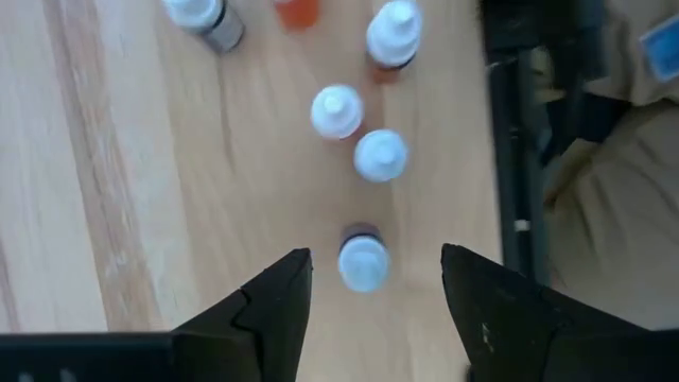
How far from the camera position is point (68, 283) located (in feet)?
0.52

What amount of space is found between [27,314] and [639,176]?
0.47m

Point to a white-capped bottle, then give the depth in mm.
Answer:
[363, 261], 112 mm

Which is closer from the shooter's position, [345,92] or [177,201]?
[345,92]

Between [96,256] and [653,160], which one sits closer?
[96,256]

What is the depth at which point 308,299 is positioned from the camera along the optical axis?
0.10m

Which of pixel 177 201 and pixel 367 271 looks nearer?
pixel 367 271

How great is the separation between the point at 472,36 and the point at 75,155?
0.18 meters

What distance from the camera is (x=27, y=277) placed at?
159 millimetres

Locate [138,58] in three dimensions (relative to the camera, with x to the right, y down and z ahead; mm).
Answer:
(-88, -59, 148)

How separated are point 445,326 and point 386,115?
0.10m

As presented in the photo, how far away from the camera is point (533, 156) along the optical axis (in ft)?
0.49

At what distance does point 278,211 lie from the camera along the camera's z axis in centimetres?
15.3

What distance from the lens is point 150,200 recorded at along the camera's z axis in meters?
0.15

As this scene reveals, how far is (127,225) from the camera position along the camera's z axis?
15.5 centimetres

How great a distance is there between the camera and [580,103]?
122 mm

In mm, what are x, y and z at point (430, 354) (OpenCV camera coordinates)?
(40, 74, 157)

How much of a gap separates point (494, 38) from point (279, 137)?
10.0 cm
